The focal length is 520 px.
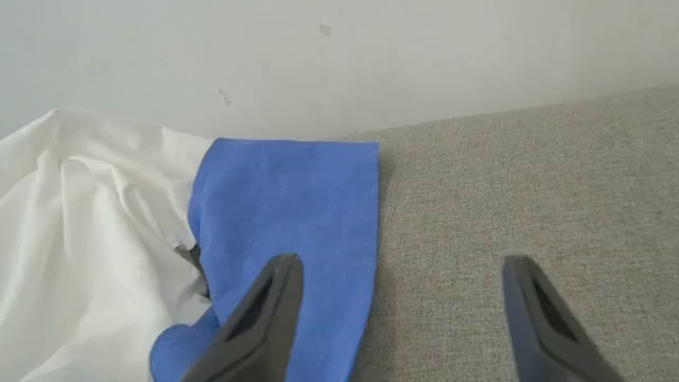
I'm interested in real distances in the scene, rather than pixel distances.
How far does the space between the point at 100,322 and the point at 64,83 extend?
1.272 feet

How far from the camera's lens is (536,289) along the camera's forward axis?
9.5 centimetres

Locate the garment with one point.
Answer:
[45,289]

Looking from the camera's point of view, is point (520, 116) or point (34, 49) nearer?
point (520, 116)

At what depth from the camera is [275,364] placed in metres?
0.087

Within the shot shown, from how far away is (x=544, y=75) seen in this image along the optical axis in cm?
46.8

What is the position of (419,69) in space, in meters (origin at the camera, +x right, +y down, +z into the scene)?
(0.074, -0.113, 0.488)

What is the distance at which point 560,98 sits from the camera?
479mm

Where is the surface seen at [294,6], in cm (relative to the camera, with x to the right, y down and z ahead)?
(-3.9, -16.1, 47.2)

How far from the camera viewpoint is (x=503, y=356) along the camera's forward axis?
0.207 metres

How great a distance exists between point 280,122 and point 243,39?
9.2cm

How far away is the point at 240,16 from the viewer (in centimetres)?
48.8

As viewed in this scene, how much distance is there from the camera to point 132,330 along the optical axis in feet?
0.840

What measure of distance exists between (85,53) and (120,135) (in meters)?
0.246

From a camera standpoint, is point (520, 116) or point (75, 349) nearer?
point (75, 349)

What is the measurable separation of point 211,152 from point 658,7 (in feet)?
1.219

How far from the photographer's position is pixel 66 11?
0.519 metres

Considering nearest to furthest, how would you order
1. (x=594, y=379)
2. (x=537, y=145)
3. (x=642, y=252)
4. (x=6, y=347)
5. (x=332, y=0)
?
(x=594, y=379) → (x=642, y=252) → (x=6, y=347) → (x=537, y=145) → (x=332, y=0)
